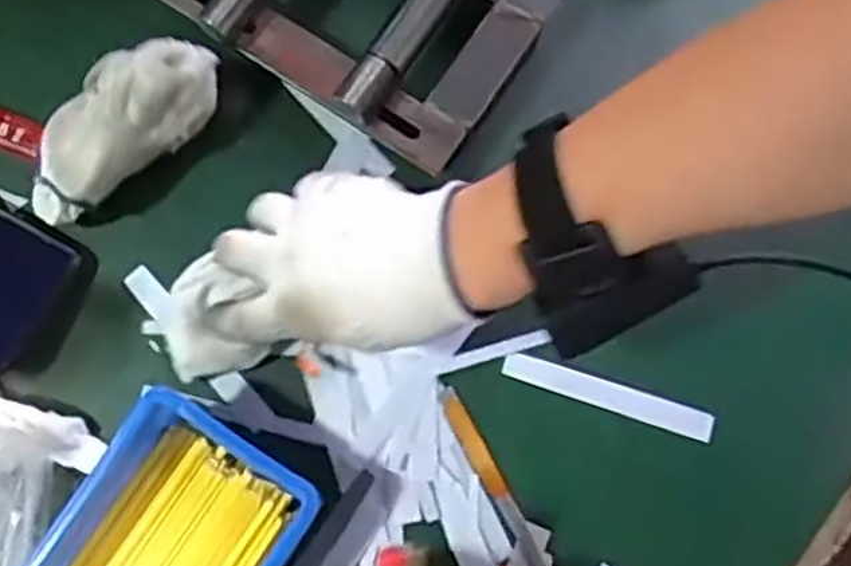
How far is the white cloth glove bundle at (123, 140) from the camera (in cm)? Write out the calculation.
Opposite edges: (32, 190), (219, 58)
True span ≈ 12.0 cm
Apparent span = sqrt((219 - 32)^2 + (190 - 58)^2) = 229 px
Focal length ≈ 860 px
Distance = focal length * true span / apparent span = 860 * 12.0 / 229 = 45.1 cm
